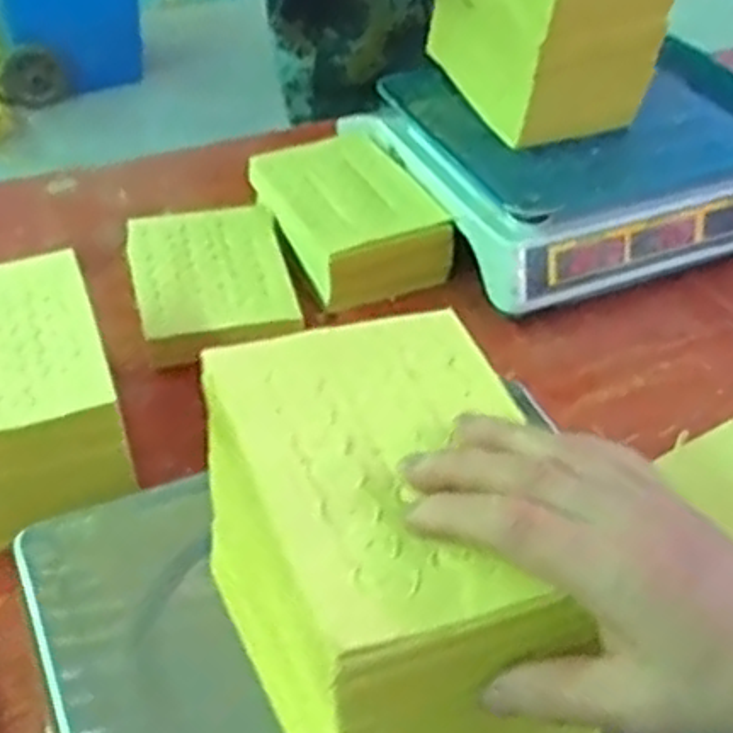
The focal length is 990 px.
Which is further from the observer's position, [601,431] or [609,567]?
[601,431]

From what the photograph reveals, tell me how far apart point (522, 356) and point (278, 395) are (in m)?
0.37

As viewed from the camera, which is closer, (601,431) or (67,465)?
(67,465)

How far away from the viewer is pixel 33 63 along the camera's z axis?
8.975 ft

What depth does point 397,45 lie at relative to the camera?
1.05 metres

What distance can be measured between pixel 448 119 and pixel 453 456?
0.51 m

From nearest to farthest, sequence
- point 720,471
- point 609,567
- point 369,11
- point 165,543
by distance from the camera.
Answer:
point 609,567 → point 165,543 → point 720,471 → point 369,11

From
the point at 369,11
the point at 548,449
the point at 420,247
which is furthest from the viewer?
the point at 369,11

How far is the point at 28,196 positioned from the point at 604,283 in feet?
1.66

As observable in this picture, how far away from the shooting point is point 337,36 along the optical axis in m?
1.07

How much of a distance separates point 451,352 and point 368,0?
2.292ft

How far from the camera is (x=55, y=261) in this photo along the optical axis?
2.186ft

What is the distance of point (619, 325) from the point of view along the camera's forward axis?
78.8 centimetres

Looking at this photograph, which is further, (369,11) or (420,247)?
(369,11)

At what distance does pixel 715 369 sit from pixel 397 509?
465 millimetres

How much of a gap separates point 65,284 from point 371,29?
1.760 ft

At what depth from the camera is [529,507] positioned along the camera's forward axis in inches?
13.95

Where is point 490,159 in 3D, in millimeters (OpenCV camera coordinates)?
(99, -165, 790)

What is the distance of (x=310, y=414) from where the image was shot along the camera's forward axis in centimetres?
41.3

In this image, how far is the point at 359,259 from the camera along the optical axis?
771 millimetres

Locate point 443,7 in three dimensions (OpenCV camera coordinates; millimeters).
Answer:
(65, -303, 845)

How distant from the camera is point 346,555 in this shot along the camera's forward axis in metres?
0.36

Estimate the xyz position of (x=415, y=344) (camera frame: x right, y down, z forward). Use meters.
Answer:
(0.023, -0.010, 0.450)
